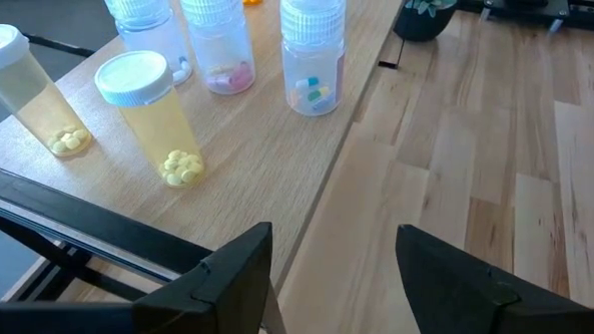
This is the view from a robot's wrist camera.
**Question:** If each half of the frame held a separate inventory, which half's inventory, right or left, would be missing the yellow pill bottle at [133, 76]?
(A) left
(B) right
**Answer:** B

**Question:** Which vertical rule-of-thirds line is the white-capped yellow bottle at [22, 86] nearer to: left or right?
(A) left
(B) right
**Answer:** A

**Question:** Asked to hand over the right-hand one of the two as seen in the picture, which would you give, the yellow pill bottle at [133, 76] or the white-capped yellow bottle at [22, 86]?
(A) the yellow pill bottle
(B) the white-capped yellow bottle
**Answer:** A

